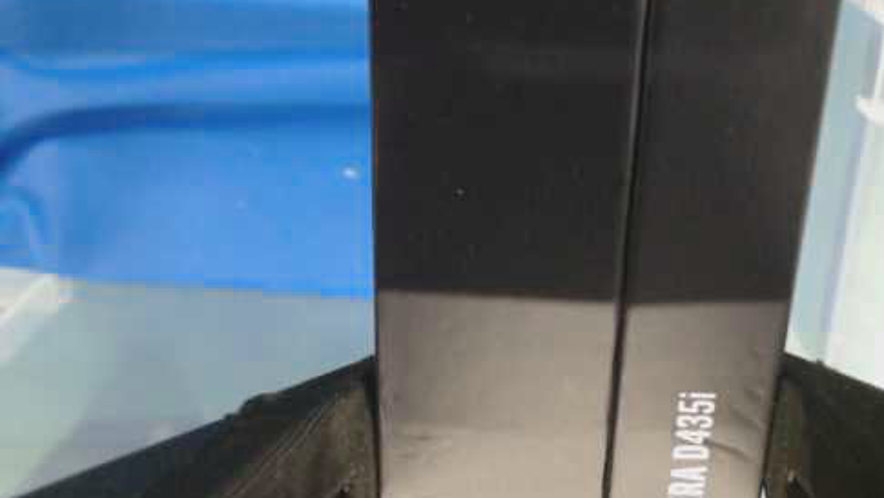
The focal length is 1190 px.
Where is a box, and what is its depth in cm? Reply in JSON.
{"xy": [609, 316], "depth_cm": 14.6}
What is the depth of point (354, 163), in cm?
40.7
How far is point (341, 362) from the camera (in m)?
0.455
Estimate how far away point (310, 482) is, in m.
0.128
